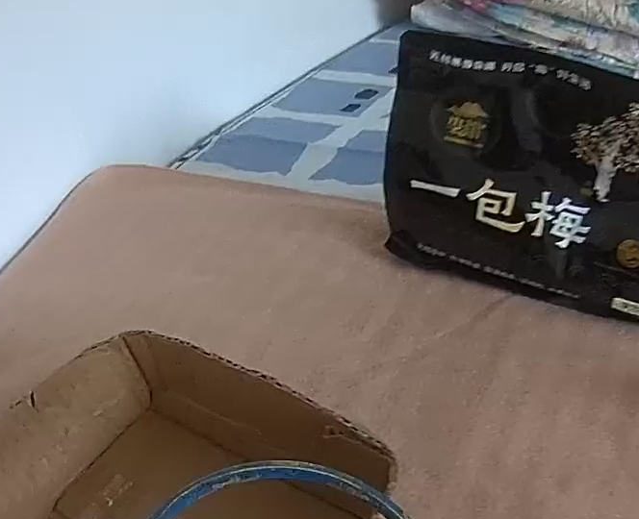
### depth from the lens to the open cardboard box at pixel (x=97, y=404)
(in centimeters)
28.4 centimetres

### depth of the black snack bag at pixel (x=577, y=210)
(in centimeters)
33.2 centimetres

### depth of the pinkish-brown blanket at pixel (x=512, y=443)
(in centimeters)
28.0 centimetres

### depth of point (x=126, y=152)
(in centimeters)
57.2 centimetres

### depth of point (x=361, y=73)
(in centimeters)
79.4 centimetres

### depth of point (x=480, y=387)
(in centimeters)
31.1 centimetres

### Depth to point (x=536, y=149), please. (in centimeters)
33.4 centimetres

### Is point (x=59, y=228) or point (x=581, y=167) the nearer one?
point (x=581, y=167)

